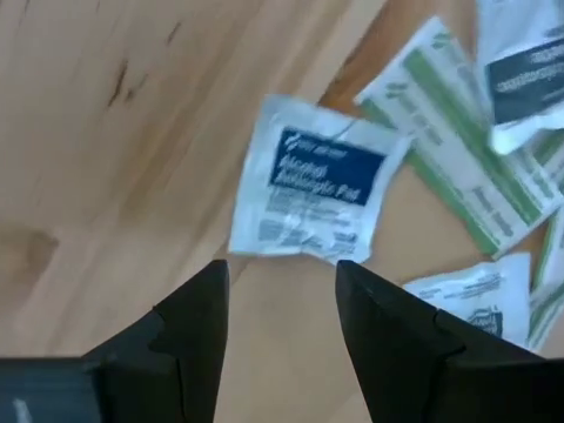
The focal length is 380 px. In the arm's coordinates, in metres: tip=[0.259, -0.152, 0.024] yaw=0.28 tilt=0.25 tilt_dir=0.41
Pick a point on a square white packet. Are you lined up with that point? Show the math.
Square white packet: at (310, 194)
Where the gripper would land: (270, 257)
Gap right in the picture ≈ 0.013 m
Gap up in the picture ≈ 0.020 m
Picture right, in the arm's axes = (cos(yaw), sin(yaw)) = (cos(0.28), sin(0.28)) = (0.961, 0.276)
Picture up, in the arm's axes = (-sin(yaw), cos(yaw)) = (-0.276, 0.961)
Move = gap right · picture right + gap up · picture up = 0.013 · (0.961, 0.276) + 0.020 · (-0.276, 0.961) = (0.007, 0.023) m
Goal = tip + move = (0.259, -0.152) + (0.007, 0.023) = (0.266, -0.129) m
Length of the move = √(0.007² + 0.023²) = 0.024 m
Lined up (within 0.02 m)? 0.024 ≥ 0.02, so no
